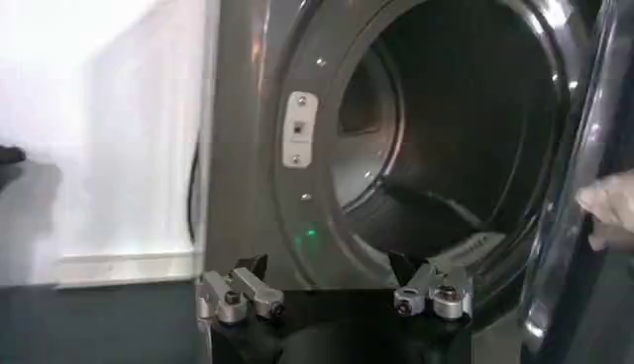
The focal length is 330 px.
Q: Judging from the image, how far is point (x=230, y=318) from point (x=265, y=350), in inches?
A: 0.8 inches.
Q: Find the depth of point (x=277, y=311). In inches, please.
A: 5.1 inches.
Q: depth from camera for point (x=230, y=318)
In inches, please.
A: 4.9 inches.
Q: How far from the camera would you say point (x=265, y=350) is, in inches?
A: 4.4 inches.
